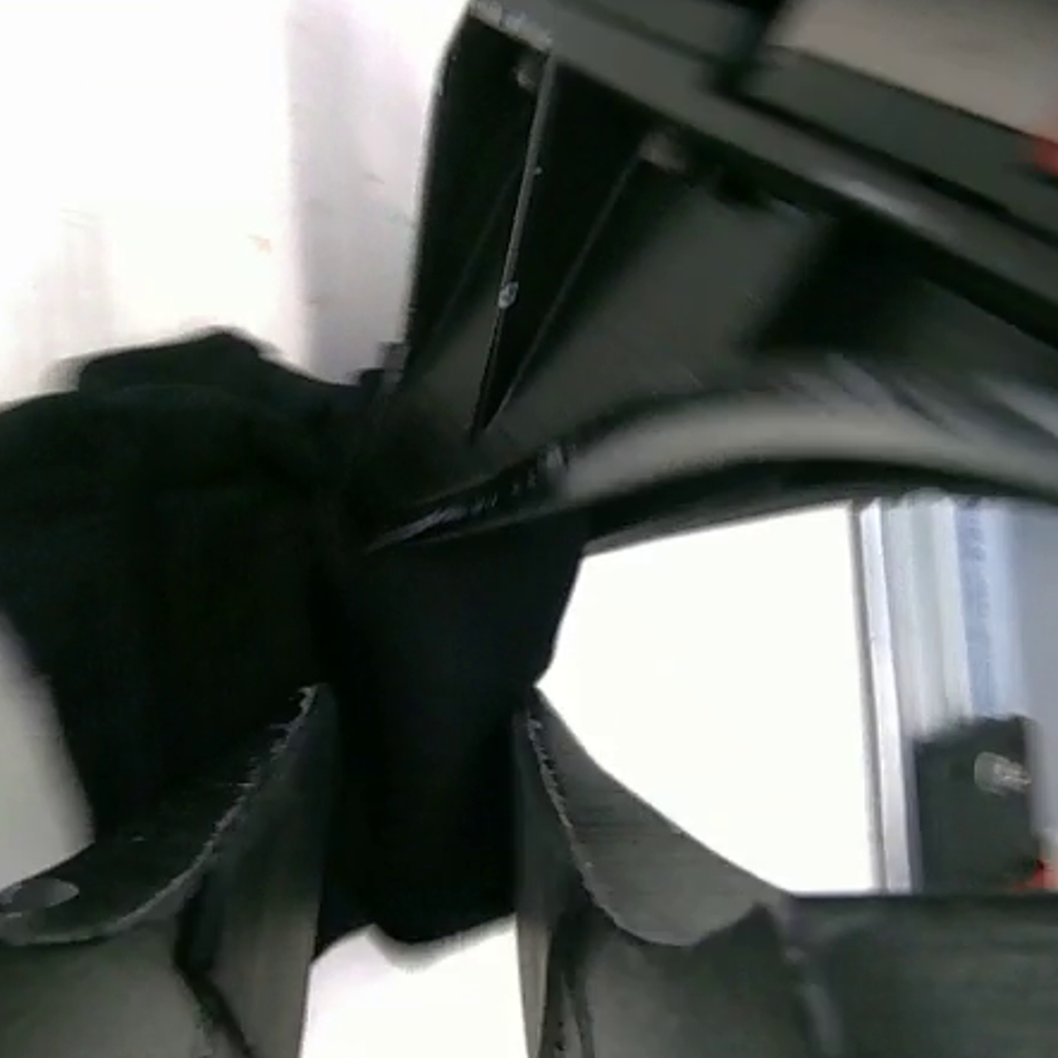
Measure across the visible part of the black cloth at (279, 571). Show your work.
Physical span ≈ 10.2 cm
Edge pixels: (156, 347), (473, 925)
Apparent span = √((473 − 156)² + (925 − 347)²) = 659 px
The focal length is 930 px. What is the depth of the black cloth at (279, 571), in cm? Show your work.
Distance from the camera = focal length × physical span / apparent span = 930 × 10.2 / 659 = 14.4 cm
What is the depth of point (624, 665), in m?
0.22
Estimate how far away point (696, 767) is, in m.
0.23
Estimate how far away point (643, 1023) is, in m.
0.04
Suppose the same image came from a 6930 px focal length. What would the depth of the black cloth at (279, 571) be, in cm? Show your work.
Distance from the camera = focal length × physical span / apparent span = 6930 × 10.2 / 659 = 107.3 cm
